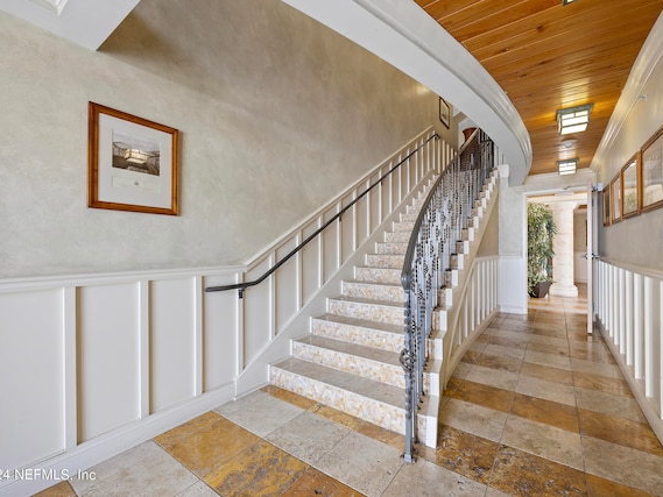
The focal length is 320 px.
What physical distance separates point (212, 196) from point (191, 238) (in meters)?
0.34

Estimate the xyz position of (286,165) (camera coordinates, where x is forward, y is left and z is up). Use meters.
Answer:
(2.83, 0.40, 0.74)

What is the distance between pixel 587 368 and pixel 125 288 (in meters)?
3.79

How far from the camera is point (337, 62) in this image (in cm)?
350

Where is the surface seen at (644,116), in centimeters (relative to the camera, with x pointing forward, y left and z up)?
(224, -229, 96)

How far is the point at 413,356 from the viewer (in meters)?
1.79

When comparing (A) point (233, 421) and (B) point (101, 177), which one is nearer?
(B) point (101, 177)

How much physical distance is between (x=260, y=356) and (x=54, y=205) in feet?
5.44

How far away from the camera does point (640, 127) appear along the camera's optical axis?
2.36 m

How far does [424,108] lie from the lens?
5522mm

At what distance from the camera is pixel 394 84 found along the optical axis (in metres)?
4.61

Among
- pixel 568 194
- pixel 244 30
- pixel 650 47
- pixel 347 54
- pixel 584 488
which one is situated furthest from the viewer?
pixel 568 194

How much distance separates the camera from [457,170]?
3.52 metres

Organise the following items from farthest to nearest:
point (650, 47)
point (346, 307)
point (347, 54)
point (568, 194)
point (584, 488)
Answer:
point (568, 194) → point (347, 54) → point (346, 307) → point (650, 47) → point (584, 488)

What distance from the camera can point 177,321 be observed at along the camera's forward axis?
6.81 ft

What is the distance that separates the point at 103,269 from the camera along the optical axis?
1.76m

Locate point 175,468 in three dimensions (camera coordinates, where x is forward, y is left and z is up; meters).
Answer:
(1.68, 0.81, -1.15)

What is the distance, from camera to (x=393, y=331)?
2.54m

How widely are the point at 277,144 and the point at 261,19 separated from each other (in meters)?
1.01

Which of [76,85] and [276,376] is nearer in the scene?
[76,85]

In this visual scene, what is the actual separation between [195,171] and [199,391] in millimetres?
1502

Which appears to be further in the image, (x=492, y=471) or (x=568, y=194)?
(x=568, y=194)

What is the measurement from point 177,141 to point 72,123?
1.75 feet
